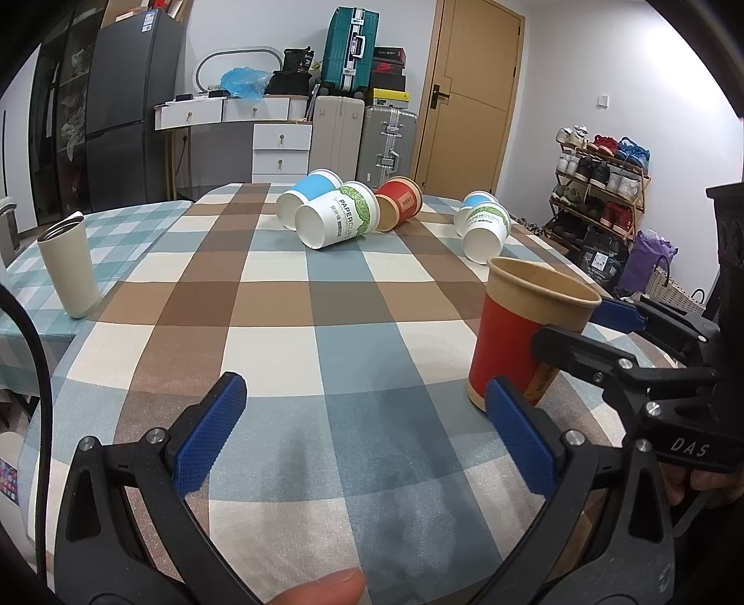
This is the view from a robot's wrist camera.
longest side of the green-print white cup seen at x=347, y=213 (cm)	10.5
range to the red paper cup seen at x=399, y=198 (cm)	38.9
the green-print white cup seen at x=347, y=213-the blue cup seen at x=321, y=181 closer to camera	green-print white cup
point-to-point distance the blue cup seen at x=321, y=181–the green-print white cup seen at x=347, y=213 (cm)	9.1
